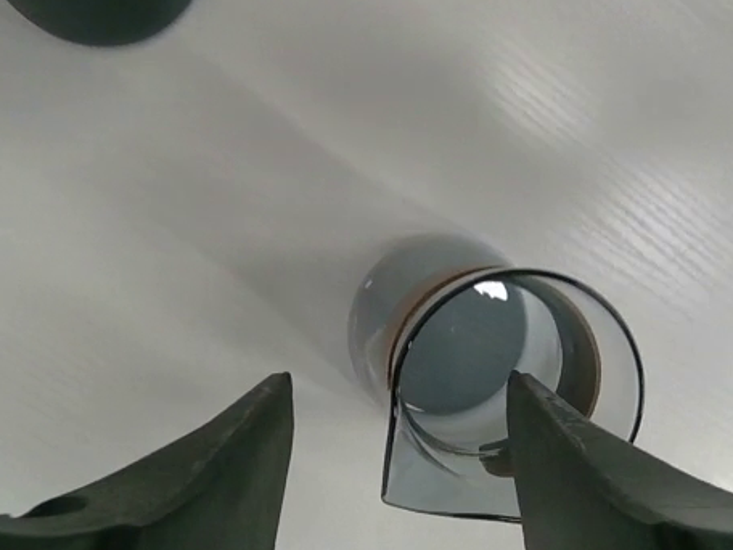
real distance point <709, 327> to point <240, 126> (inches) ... 9.6
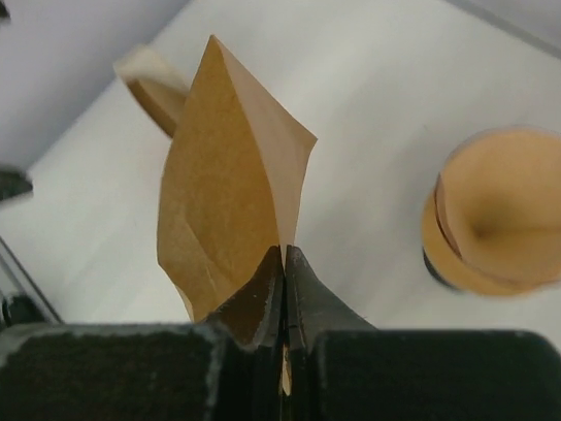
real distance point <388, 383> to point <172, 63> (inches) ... 27.3
